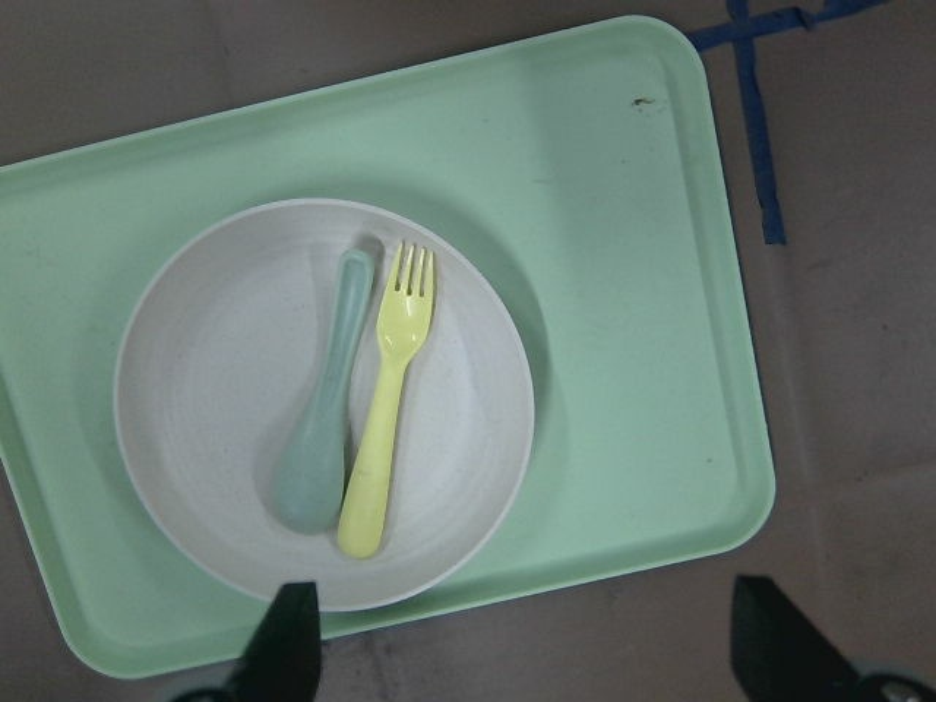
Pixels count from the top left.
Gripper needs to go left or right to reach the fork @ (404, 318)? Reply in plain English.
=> The answer is left.
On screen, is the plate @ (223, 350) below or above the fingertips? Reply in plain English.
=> The plate @ (223, 350) appears above the fingertips in the picture.
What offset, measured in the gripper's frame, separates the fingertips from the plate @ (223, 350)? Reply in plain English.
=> 131 millimeters to the left, 39 millimeters up and 170 millimeters forward from the fingertips.
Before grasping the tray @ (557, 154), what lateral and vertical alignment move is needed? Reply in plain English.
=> 28 millimeters to the right and 132 millimeters up, then it's aligned.
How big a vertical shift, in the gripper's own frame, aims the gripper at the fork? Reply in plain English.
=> Roughly 55 millimeters up.
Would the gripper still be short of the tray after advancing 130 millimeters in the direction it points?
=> yes
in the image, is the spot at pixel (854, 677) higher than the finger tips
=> No.
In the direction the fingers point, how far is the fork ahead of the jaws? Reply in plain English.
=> That'd be 166 millimeters.
